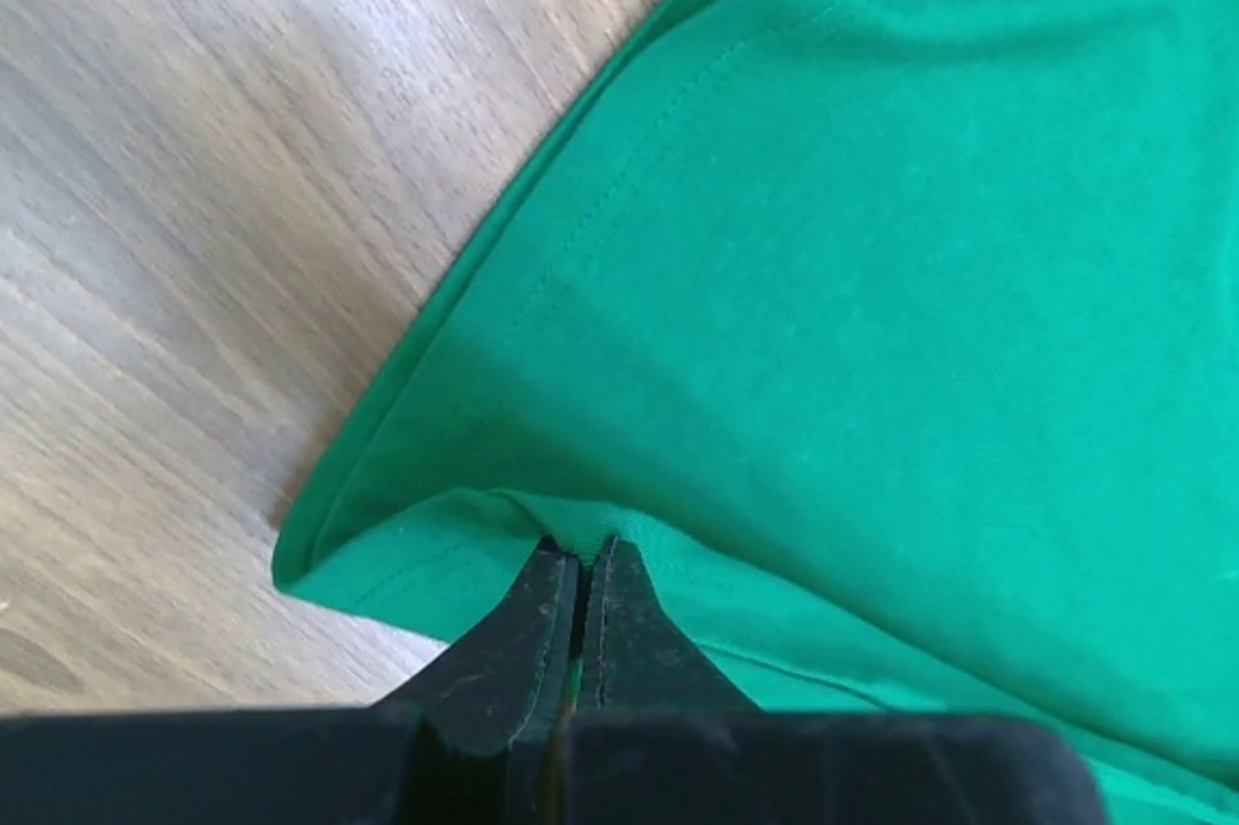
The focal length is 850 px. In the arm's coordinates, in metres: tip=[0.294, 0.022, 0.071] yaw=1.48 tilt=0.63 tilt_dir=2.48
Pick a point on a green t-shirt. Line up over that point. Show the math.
Green t-shirt: pixel (891, 297)
Where the gripper would land: (510, 445)
Error right in the image ~ 0.102 m
Error up in the image ~ 0.027 m
Image right, in the arm's axes = (cos(yaw), sin(yaw)) = (cos(1.48), sin(1.48)) = (0.091, 0.996)
Image up, in the arm's axes = (-sin(yaw), cos(yaw)) = (-0.996, 0.091)
Move = error right * image right + error up * image up = 0.102 * (0.091, 0.996) + 0.027 * (-0.996, 0.091) = (-0.018, 0.104) m
New position = tip + move = (0.294, 0.022) + (-0.018, 0.104) = (0.276, 0.126) m
Length of the move = sqrt((-0.018)**2 + 0.104**2) = 0.106 m
Lined up before the move (within 0.02 m)? 0.106 >= 0.02, so no
